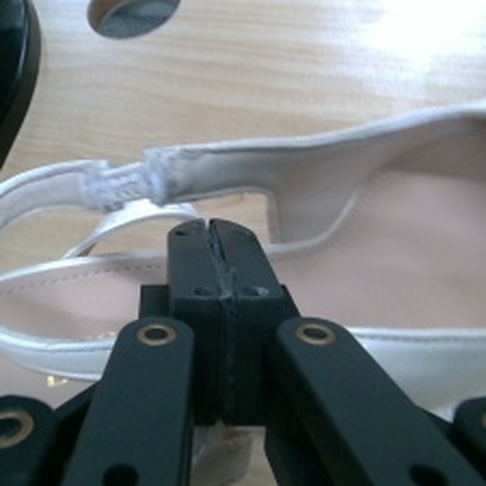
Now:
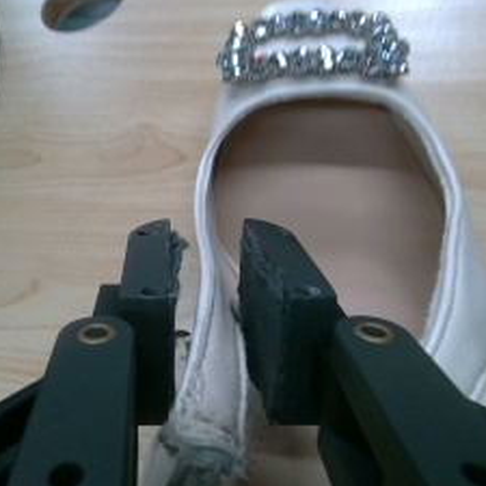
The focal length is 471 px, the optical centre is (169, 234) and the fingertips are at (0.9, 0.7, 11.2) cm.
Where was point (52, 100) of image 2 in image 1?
[99, 115]
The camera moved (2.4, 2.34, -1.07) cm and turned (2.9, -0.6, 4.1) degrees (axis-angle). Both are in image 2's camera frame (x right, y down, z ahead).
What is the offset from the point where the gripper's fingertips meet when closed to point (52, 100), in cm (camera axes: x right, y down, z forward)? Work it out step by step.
Same point in image 1: (99, 115)
Lens distortion: small
Without the rotation = (99, 115) rotated by (-2.9, 0.6, -4.1) degrees = (97, 145)
Disparity in x = 97 - 52 = 45 px
Pixels from centre = 97 - 169 = -72 px
Depth = (focal length * move right - pixels from centre * move ahead) / disparity = (471 * 2.4 - (-72) * (-1.07)) / 45 = (1130.4 - 77.04) / 45 = 1053.36 / 45 = 23.4 cm
Right of the camera = (x - centre x) * depth / focal length = (52 - 169) * 23.4 / 471 = -5.8 cm
Down from the camera = (y - centre y) * depth / focal length = (100 - 234) * 23.4 / 471 = -6.7 cm
From the fingertips = (right, down, depth) - fingertips = (-5.8, -6.7, 23.4) - (0.9, 0.7, 11.2) = (-6.7, -7.4, 12.2) cm
Between the fingers? no
